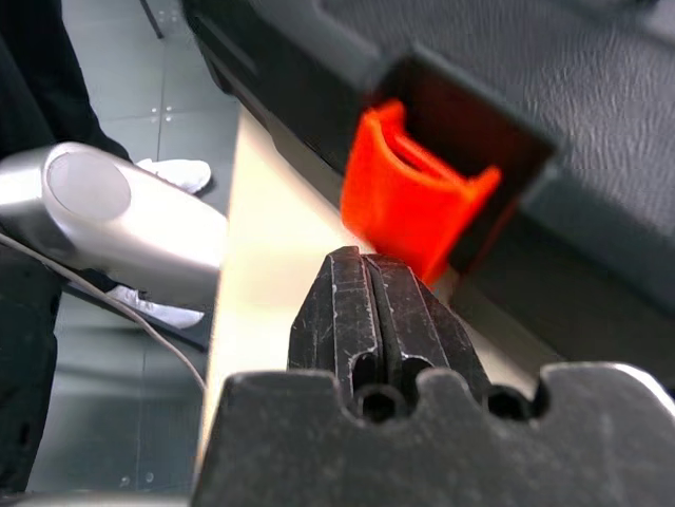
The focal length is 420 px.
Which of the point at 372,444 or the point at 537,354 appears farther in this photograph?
the point at 537,354

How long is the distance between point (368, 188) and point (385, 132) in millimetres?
12

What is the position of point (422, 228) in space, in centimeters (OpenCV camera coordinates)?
(1.8, -0.4, 8.3)

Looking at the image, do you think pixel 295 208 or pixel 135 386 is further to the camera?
pixel 135 386

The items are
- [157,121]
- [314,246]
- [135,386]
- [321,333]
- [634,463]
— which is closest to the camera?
[634,463]

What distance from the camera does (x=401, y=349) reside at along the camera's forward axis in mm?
62

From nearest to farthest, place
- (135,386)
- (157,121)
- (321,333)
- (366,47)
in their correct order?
(321,333)
(366,47)
(135,386)
(157,121)

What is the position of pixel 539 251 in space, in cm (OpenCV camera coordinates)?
(3.8, 0.0, 7.8)

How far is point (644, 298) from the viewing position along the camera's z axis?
7.0 cm

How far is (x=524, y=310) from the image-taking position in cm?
9.0

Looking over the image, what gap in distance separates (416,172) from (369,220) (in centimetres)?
1.7

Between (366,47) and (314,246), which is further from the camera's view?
(314,246)

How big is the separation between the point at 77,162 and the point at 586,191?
0.331m

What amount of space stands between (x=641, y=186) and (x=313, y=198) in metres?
0.092

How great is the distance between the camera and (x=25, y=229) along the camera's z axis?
0.291 meters

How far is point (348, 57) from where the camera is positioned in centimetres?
8.8

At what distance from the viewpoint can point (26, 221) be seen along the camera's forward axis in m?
0.289

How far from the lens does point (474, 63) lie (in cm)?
8.2

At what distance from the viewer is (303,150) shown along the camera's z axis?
0.414ft

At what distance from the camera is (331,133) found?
0.103m

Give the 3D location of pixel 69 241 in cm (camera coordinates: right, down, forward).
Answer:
(-19.1, -0.6, 30.0)

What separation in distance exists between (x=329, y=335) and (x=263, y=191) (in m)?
0.087

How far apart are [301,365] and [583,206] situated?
54 millimetres
